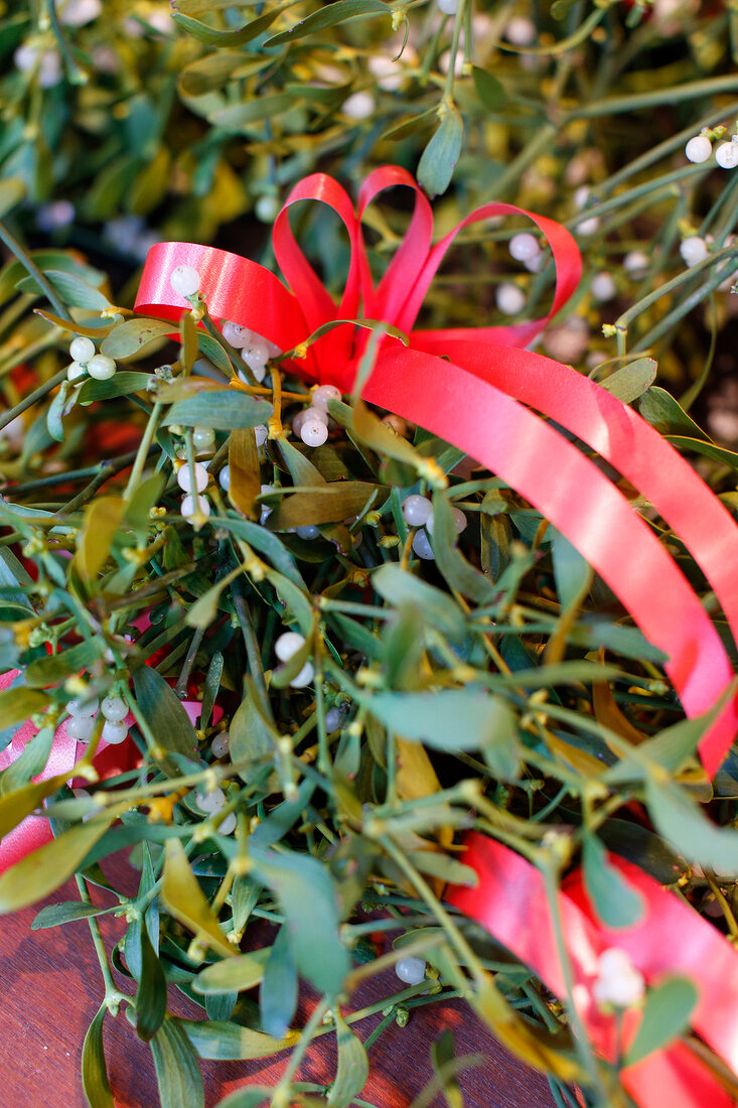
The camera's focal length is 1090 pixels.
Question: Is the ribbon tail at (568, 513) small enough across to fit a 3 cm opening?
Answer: Yep

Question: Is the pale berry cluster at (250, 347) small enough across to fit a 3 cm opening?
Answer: Yep

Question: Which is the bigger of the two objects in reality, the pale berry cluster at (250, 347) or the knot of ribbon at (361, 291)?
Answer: The knot of ribbon

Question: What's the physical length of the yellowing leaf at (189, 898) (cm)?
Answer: Approx. 3.2 cm

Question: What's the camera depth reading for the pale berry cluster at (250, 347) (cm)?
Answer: Approx. 34.3 cm

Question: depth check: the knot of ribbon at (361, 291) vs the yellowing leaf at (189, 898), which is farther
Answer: The knot of ribbon

